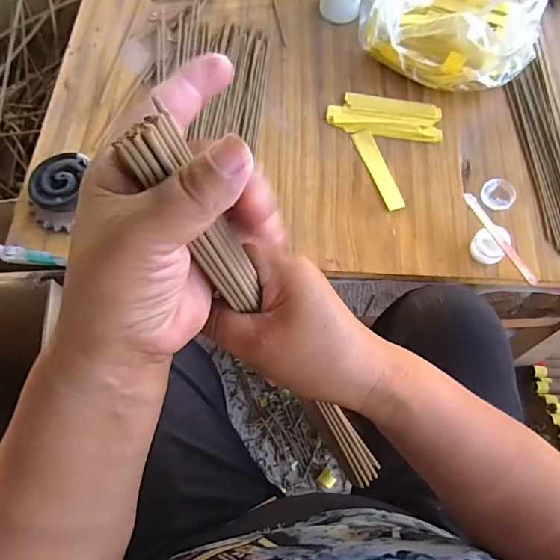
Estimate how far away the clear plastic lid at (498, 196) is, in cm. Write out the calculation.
Opposite edges: (479, 194), (516, 194)
Actual size ≈ 4.3 cm
Apparent size = 516 − 479 = 37 px
Focal length ≈ 440 px
Distance = focal length × actual size ÷ apparent size = 440 × 4.3 ÷ 37 = 51.1 cm
